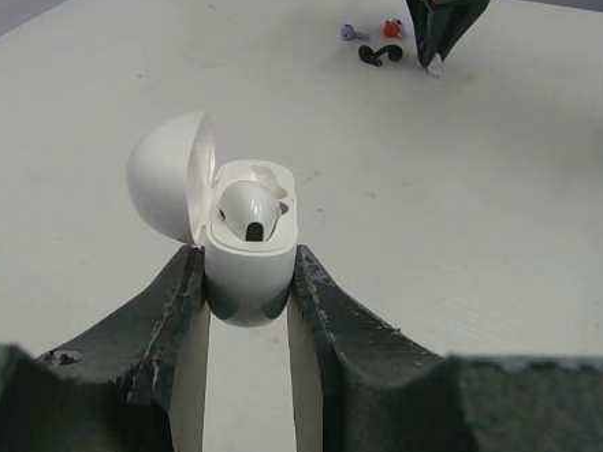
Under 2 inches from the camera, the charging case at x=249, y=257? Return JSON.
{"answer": false}

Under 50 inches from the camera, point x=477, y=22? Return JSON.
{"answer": true}

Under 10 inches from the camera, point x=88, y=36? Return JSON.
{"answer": false}

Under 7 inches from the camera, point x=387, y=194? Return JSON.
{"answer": false}

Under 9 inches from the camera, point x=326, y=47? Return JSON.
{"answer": false}

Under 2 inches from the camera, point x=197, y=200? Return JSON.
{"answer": false}

